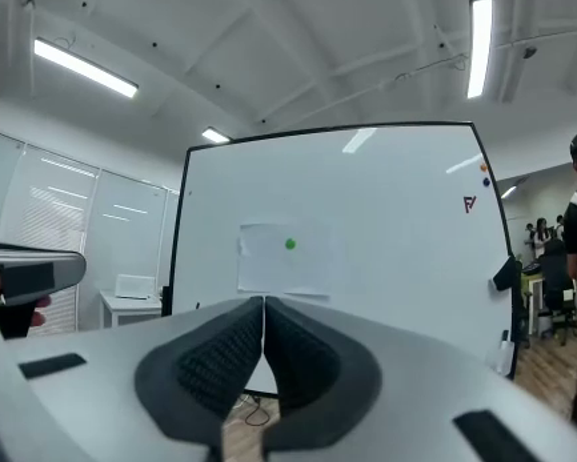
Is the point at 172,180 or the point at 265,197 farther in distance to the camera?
the point at 172,180

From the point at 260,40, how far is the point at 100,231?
3.496 metres

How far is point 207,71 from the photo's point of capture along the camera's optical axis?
7.592 feet

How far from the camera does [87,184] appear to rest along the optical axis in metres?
1.931

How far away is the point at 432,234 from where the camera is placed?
600 millimetres

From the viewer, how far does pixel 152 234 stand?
2899 mm

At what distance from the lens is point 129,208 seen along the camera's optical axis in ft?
8.285

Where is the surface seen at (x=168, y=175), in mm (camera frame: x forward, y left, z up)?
(3251, 2238, 1003)

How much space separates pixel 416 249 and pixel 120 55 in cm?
359.6

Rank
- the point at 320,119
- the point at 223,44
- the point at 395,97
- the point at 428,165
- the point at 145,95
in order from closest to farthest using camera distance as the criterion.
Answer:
the point at 428,165
the point at 223,44
the point at 145,95
the point at 395,97
the point at 320,119

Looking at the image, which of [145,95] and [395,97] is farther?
[395,97]

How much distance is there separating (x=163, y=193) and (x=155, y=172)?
43.9 cm

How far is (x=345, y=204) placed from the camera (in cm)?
65.4

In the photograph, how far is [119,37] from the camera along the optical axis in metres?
1.287

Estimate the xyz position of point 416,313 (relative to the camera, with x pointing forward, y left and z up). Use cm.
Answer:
(57.0, -39.2, -26.0)

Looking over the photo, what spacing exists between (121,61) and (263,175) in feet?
10.068

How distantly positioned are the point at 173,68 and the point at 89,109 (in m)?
1.517

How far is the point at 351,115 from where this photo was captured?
3544 millimetres

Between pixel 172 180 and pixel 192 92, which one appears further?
pixel 172 180

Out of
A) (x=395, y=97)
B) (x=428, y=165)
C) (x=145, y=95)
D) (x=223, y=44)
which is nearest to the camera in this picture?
(x=428, y=165)

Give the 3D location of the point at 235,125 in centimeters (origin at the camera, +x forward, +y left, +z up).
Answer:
(344.5, 100.7, 202.6)

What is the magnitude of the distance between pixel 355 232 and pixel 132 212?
3255mm

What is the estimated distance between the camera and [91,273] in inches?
79.83
